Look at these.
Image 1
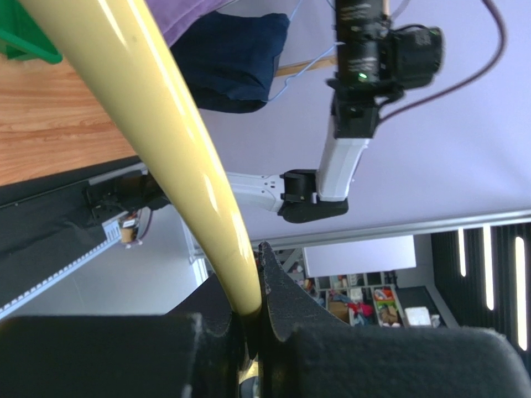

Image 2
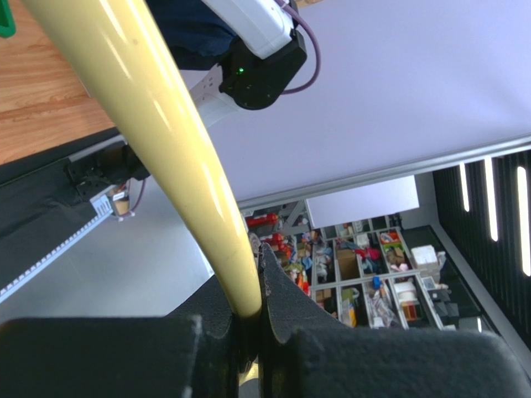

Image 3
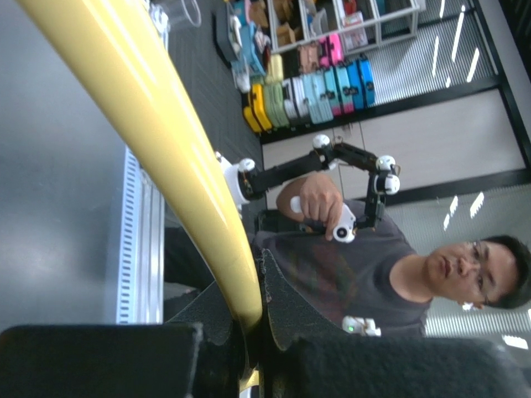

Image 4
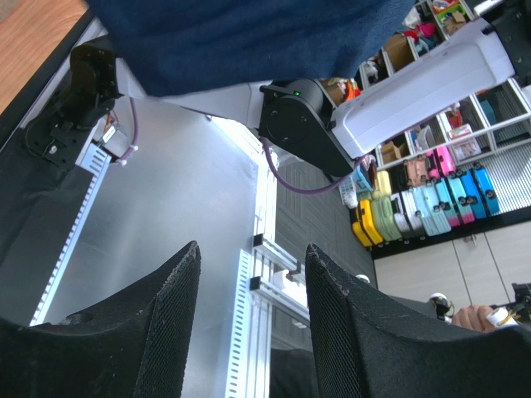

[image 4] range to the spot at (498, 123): 3.8 metres.
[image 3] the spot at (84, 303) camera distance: 0.5 metres.
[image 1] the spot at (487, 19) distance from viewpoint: 0.8 metres.
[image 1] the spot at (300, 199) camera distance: 0.7 metres.
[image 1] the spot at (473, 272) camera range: 4.6 metres.
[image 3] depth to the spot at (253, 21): 4.1 metres.
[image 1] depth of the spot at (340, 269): 4.1 metres.
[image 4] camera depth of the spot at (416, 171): 4.1 metres.
